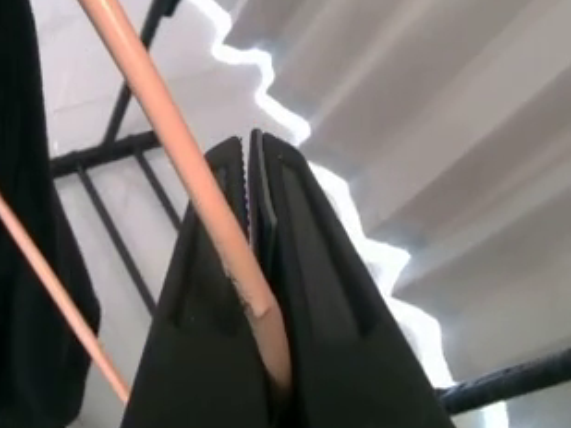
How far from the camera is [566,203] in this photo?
3.793ft

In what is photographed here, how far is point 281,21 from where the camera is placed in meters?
1.510

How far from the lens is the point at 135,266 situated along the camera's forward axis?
47.15 inches

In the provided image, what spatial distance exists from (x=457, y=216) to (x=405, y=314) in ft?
0.860

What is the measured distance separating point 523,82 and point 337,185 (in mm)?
525

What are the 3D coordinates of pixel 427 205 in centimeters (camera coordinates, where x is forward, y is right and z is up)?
(138.8, 30.8, 2.2)

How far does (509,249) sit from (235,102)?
0.707 metres

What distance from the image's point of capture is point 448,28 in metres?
1.192

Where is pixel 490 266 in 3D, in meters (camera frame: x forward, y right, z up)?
(1.318, 0.415, -0.105)

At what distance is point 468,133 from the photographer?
125.3cm

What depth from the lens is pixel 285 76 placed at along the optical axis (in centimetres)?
152.9

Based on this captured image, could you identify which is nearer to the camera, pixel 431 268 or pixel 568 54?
pixel 568 54

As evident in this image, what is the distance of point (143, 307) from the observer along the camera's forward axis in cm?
116.8

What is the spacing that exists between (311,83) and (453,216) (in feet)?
1.540

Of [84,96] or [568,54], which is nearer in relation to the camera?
[568,54]

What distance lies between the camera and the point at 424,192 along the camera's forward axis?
1.378 metres

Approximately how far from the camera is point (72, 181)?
4.000 ft

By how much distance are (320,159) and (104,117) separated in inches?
21.51

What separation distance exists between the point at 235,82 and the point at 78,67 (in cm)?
40.3

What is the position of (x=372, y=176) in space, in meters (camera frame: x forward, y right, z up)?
(1.496, 0.203, 0.096)
